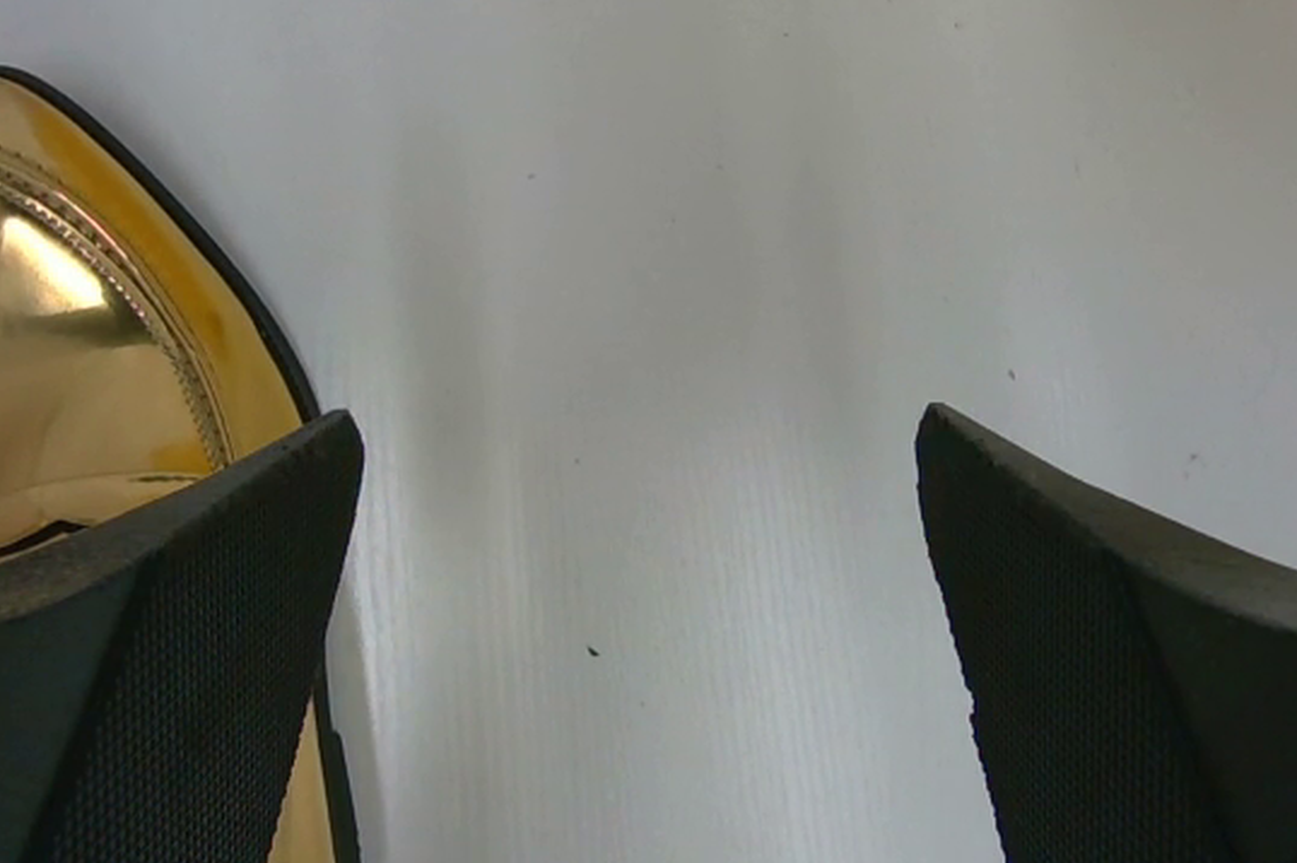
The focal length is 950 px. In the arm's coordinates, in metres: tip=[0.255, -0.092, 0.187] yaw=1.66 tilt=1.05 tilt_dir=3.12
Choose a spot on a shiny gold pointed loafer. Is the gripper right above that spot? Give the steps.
Shiny gold pointed loafer: at (104, 360)
Spot straight below the gripper: (540, 446)
Gap right in the image: about -0.123 m
Gap up in the image: about 0.022 m
Image right, in the arm's axes = (cos(yaw), sin(yaw)) = (cos(1.66), sin(1.66)) = (-0.089, 0.996)
Image up, in the arm's axes = (-sin(yaw), cos(yaw)) = (-0.996, -0.089)
Move = gap right * image right + gap up * image up = -0.123 * (-0.089, 0.996) + 0.022 * (-0.996, -0.089) = (-0.011, -0.124) m
New position = tip + move = (0.255, -0.092) + (-0.011, -0.124) = (0.244, -0.216) m
Distance to move = sqrt((-0.011)^2 + (-0.124)^2) = 0.124 m
Lined up (within 0.02 m)? 0.124 >= 0.02, so no
